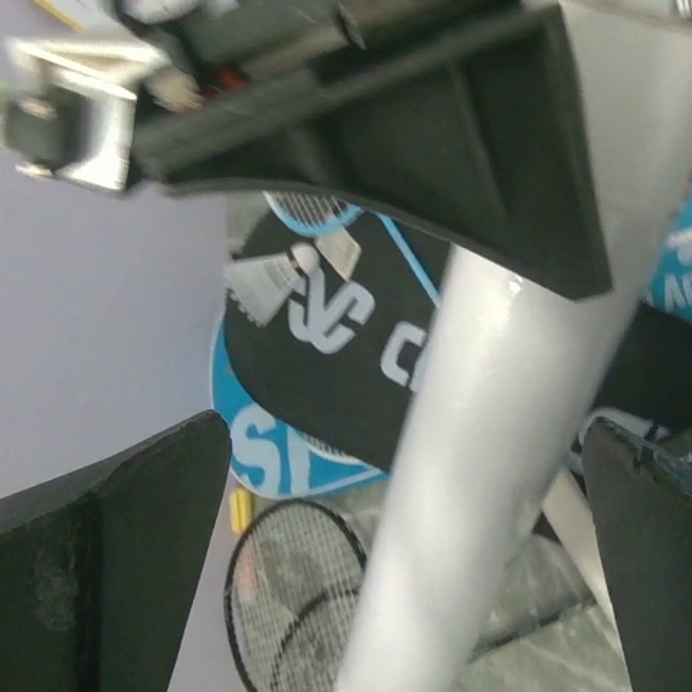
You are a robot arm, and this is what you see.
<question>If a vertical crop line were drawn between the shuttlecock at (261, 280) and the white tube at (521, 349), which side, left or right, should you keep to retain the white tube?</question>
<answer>Right.</answer>
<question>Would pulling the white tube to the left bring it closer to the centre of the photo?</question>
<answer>Yes.</answer>
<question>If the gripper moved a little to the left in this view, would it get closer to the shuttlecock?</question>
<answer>Yes.</answer>
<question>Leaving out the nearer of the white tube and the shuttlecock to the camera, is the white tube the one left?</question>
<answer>No.</answer>
